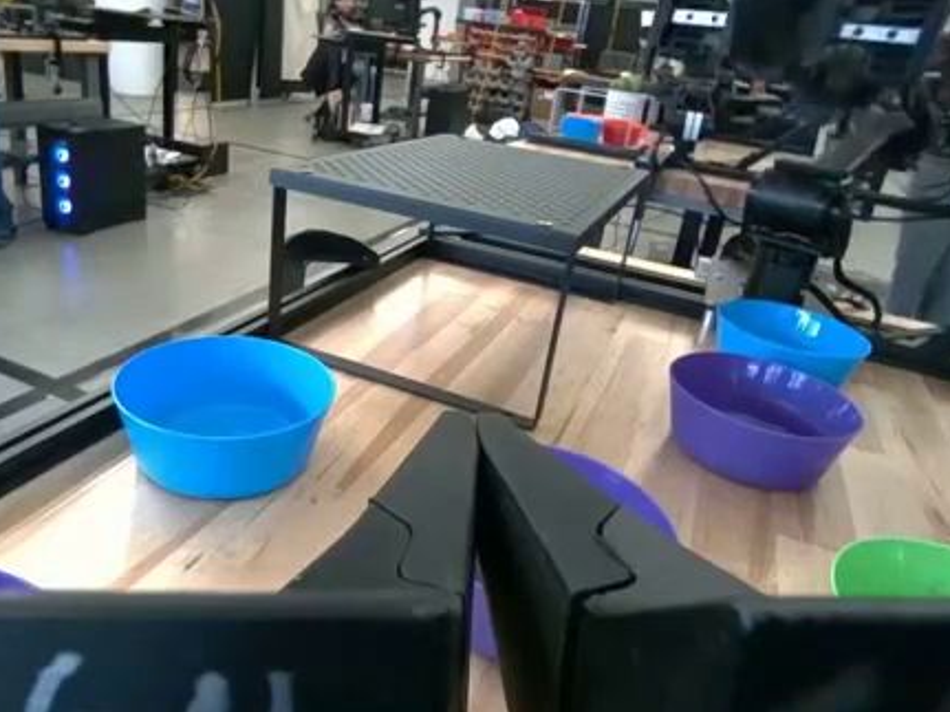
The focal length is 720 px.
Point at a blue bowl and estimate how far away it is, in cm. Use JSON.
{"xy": [225, 411], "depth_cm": 42.8}
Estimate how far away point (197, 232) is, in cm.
307.6
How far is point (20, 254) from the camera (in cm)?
261.5
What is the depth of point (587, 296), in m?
0.708
